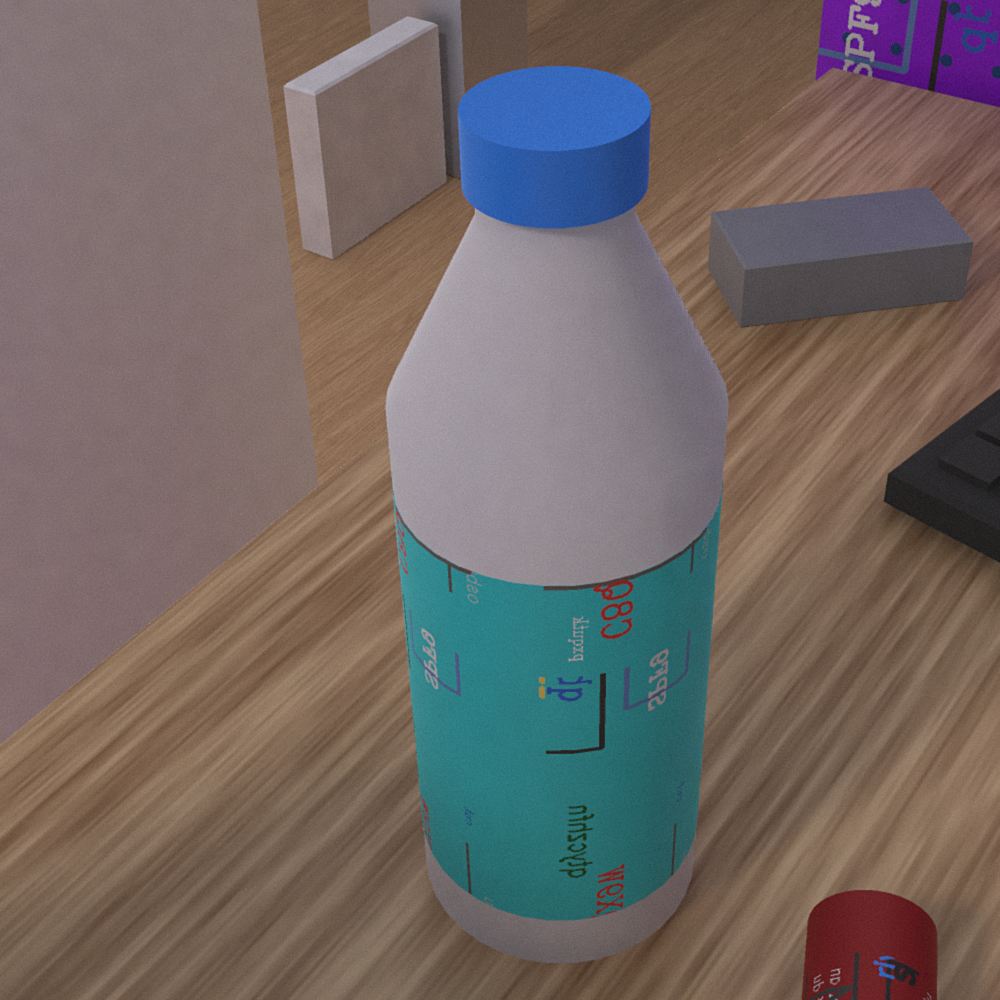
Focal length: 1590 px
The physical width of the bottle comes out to 5.8 centimeters.
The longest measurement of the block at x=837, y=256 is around 8.6 centimeters.
